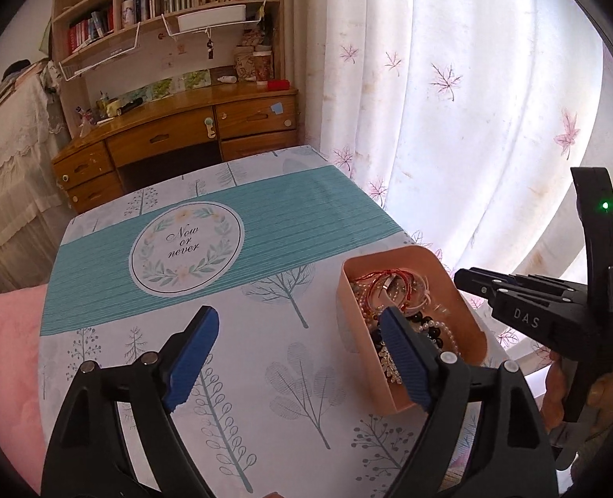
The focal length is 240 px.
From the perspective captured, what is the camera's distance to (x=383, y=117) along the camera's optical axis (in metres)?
0.503

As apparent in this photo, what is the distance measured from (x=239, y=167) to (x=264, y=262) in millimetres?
290

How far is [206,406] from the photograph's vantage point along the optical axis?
0.657 ft

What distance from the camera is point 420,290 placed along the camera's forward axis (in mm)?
282

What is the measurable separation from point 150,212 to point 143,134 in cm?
63.5

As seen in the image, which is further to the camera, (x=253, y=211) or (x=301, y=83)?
(x=301, y=83)

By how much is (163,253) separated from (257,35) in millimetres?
1310

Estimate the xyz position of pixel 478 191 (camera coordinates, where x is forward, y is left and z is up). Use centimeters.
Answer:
(35.2, -31.5, 10.1)

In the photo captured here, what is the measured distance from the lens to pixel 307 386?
225 millimetres

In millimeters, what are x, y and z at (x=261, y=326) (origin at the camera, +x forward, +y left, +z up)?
(270, 53, -91)

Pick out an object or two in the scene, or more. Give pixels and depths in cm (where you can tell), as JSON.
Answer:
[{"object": "pink blanket", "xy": [11, 366]}, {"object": "wooden desk", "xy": [180, 126], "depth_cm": 79.5}, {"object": "table", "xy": [267, 236], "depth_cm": 37.0}]

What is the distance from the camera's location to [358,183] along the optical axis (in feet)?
2.196

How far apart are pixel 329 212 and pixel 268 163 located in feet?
0.717

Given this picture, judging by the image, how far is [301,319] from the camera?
279 millimetres

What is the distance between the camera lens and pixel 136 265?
1.051 ft

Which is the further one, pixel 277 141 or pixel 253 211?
pixel 277 141

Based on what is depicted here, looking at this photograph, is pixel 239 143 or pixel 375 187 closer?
pixel 375 187

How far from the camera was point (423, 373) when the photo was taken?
6.8cm
